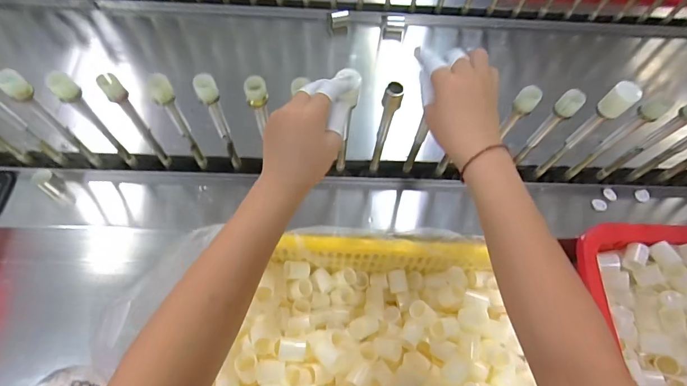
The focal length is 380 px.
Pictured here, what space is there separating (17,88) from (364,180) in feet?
1.42

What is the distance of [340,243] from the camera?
1.741 ft

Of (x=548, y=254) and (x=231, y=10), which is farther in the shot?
(x=231, y=10)

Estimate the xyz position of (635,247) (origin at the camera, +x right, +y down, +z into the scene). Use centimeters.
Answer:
(43.0, 8.0, 55.4)

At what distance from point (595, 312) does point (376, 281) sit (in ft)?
1.14

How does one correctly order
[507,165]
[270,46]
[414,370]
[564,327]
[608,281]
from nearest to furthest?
[564,327], [507,165], [414,370], [608,281], [270,46]

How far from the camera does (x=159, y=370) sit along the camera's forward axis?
266mm

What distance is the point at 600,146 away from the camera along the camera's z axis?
50.3 cm

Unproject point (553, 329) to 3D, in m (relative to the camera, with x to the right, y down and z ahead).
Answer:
(0.174, 0.113, 0.312)

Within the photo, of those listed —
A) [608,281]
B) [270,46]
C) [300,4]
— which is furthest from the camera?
[270,46]

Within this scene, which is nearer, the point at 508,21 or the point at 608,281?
the point at 608,281

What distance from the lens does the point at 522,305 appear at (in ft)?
1.12

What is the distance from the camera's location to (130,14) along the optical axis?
731 millimetres

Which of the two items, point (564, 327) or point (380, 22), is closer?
point (564, 327)

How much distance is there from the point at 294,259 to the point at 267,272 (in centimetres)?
4.5

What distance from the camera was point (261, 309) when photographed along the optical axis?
0.52 metres

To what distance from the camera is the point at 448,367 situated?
1.658 feet

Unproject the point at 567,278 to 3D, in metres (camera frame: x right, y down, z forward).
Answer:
(0.184, 0.070, 0.309)

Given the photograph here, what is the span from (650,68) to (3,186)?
1.32m

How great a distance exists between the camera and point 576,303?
0.30m

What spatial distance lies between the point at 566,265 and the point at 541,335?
0.211 feet

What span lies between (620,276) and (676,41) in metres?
0.60

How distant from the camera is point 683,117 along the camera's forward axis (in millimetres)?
439
